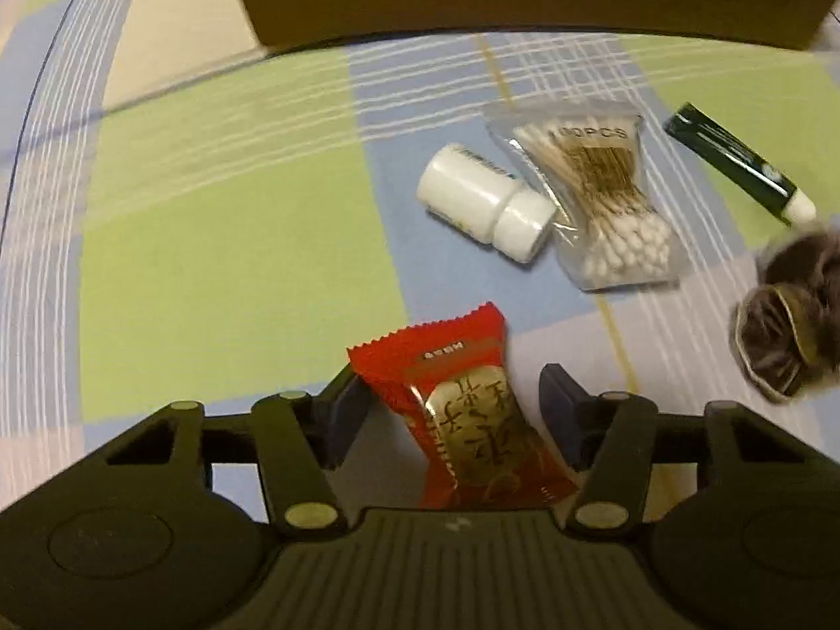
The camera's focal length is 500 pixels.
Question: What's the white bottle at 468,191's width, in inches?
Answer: Roughly 1.0 in.

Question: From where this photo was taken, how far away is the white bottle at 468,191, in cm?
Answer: That's 17.0 cm.

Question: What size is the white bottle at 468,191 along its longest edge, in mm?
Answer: Probably 48 mm.

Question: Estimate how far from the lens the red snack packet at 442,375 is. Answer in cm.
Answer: 13.3 cm, roughly.

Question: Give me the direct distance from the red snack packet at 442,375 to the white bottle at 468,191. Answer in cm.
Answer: I get 6.6 cm.

